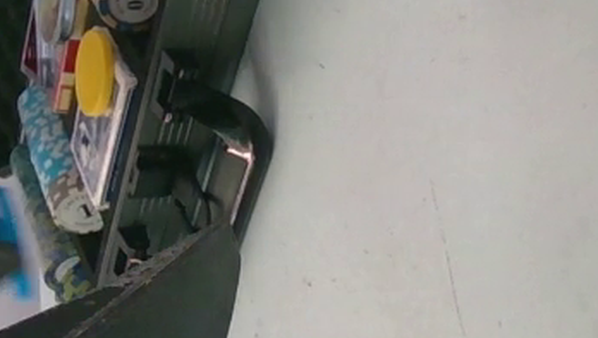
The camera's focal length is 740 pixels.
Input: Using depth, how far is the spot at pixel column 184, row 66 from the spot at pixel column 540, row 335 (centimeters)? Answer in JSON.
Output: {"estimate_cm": 23.5}
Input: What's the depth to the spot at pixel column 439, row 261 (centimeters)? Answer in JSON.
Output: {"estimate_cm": 29.1}
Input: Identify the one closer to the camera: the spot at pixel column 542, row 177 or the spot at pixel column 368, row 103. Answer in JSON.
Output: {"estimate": "spot at pixel column 542, row 177"}
